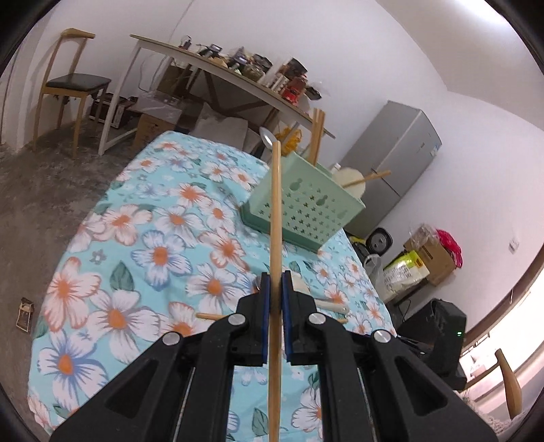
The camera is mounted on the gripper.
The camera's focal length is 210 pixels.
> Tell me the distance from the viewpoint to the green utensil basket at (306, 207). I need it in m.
0.347 m
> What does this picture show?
A black gripper holds a long, thin wooden stick over a table with a flower-patterned cover, with a green container of utensils on it and a cluttered room behind.
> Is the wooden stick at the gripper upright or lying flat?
It is upright.
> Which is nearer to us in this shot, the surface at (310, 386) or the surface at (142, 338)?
the surface at (142, 338)
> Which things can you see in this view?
A floral-covered table, a green container with utensils, a wooden stick, a black gripper, a chair, a cluttered desk and a cardboard box.
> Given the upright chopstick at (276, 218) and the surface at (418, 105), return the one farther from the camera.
the surface at (418, 105)
